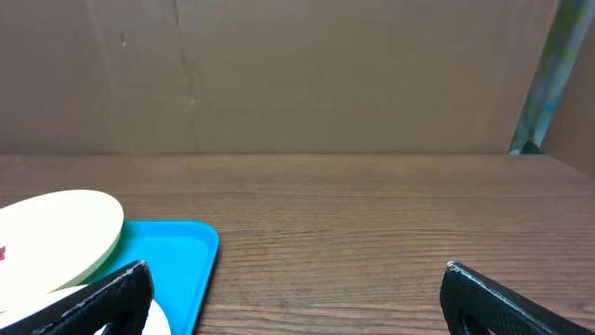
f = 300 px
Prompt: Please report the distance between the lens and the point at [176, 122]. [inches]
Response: 23.7in.

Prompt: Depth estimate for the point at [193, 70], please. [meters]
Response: 0.551m.

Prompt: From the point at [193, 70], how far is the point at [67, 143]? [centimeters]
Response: 33.2cm.

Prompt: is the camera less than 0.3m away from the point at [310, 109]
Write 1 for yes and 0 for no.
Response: 0

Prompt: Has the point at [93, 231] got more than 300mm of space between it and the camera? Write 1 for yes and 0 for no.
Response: 1

